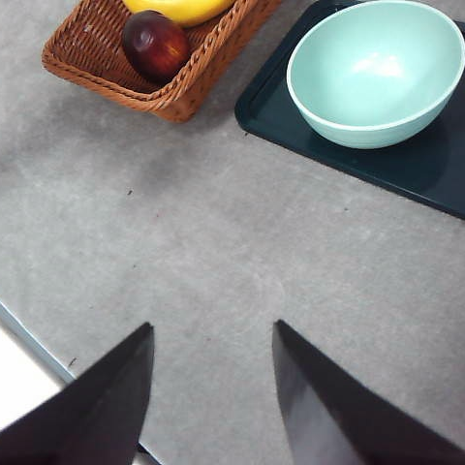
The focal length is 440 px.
Input: I need the approach-axis distance from the fingertips to the bowl at x=376, y=70. Reply in plain English.
Output: About 28.4 cm, forward only.
Input: How far left/right must the TCP travel to sit in line with the dark tray at x=453, y=169? Reply in plain English.
Output: 17.4 cm to the right to line up with the dark tray at x=453, y=169.
Input: the 3d offset from hand to the basket at x=81, y=52 in hand frame
Reply in plain English.
Output: 13.9 cm to the left, 8.0 cm up and 40.4 cm forward, gripper frame.
Input: The dark reddish fruit at x=155, y=44: nearer than 80 cm to the end effector's fingertips? Answer yes or no.
Output: yes
